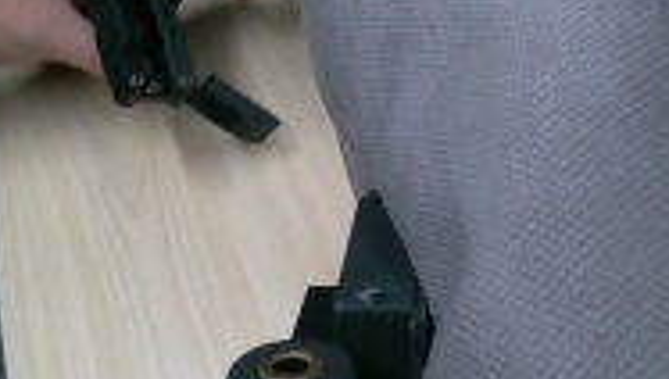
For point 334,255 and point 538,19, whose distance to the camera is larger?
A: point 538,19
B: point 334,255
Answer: B
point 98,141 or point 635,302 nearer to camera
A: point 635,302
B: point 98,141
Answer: A
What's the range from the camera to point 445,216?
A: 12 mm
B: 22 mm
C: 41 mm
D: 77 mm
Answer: D
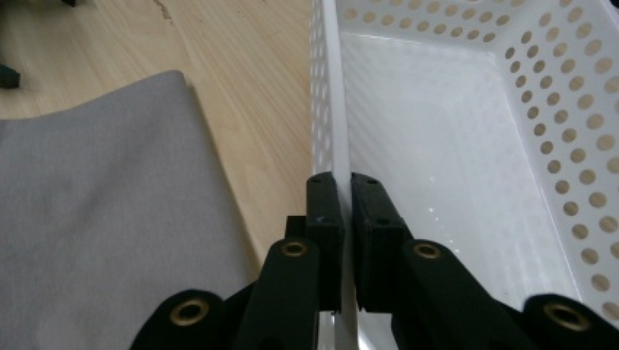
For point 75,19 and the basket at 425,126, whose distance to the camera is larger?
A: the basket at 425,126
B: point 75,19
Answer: B
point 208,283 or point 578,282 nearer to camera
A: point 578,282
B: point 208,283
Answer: B
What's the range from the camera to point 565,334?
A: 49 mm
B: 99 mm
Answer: A
